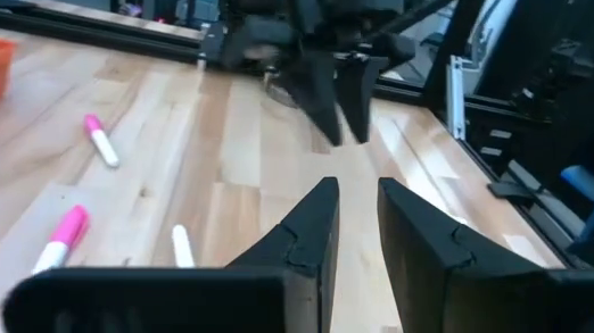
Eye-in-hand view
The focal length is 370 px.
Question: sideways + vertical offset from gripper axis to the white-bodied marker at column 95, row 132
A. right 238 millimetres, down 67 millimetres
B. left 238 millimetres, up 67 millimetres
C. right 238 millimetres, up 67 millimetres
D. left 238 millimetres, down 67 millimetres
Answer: D

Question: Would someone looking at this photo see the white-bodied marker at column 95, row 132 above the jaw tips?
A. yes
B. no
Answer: A

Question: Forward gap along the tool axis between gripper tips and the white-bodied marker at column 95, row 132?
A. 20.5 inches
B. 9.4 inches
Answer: B

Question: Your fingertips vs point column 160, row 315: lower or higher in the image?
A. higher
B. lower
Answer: A

